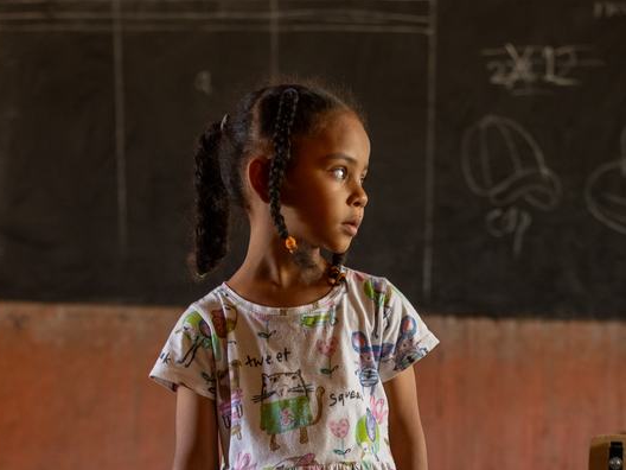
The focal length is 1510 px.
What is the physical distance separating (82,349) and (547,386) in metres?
1.50

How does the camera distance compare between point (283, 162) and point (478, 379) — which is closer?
point (283, 162)

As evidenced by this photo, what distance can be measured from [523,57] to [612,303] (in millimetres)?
818

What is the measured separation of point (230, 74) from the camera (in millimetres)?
4865

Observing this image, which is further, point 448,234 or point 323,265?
point 448,234

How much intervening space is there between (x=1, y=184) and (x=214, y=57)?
2.68ft

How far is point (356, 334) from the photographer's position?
2.07m

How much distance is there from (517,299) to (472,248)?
213mm

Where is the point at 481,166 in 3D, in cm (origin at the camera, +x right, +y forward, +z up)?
(53, 475, 21)

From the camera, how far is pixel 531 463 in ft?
15.5

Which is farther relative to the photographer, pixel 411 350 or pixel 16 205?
pixel 16 205

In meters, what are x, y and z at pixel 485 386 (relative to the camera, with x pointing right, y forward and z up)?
(0.54, 4.74, -0.47)

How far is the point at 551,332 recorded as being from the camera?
15.5ft

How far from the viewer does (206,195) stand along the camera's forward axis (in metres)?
2.32

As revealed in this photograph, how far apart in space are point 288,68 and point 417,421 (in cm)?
280

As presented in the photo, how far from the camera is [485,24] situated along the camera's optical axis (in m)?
4.77

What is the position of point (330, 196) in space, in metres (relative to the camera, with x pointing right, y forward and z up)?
(0.02, 2.05, 0.05)

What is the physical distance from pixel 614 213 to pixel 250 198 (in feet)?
9.01

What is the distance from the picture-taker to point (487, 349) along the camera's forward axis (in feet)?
15.6

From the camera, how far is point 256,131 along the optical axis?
2.13m

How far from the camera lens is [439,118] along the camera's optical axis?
15.6ft
